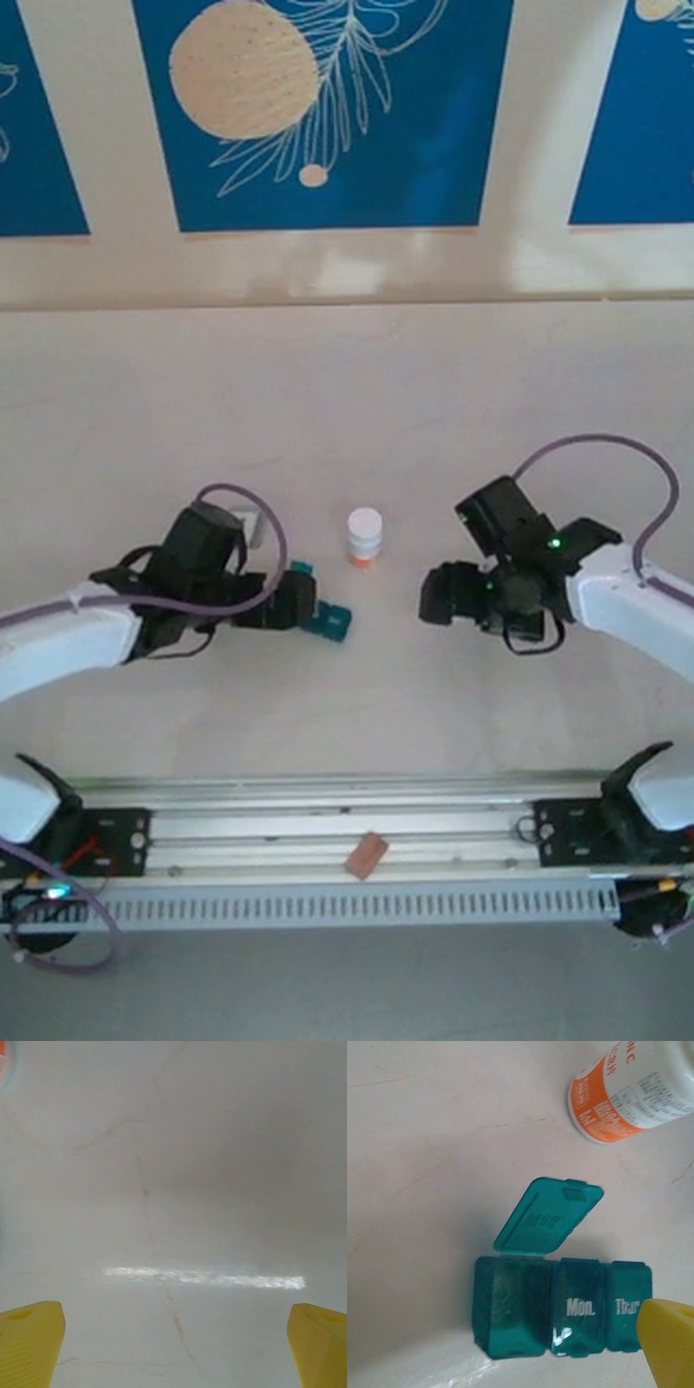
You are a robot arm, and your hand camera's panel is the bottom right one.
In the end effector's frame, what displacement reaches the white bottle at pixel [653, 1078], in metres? right: 0.067, up: 0.066, forward: 0.060
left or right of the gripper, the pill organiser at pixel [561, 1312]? right
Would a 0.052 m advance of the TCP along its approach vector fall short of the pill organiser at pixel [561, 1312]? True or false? false
